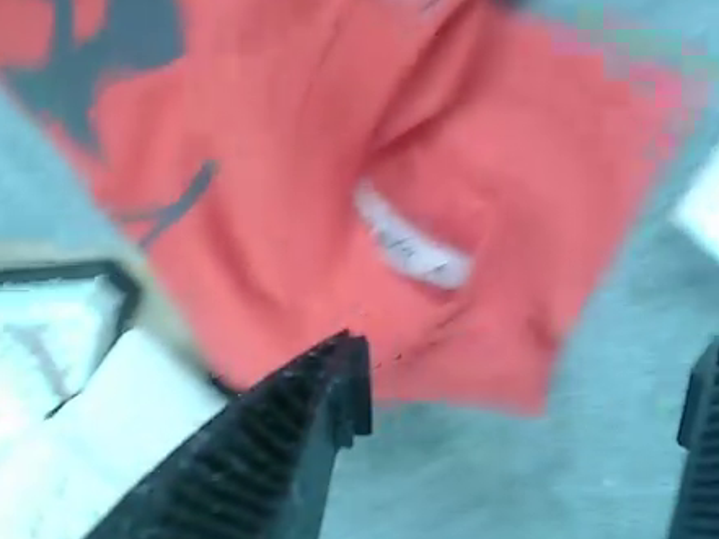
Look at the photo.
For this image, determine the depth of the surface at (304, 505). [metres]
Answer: 0.103
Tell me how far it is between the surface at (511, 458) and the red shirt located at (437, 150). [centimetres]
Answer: 11.3
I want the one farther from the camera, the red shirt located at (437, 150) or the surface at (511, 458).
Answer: surface at (511, 458)
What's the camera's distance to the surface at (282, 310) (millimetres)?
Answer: 229
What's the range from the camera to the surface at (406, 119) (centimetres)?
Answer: 19.3
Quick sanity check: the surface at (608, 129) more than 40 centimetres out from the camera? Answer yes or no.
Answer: no
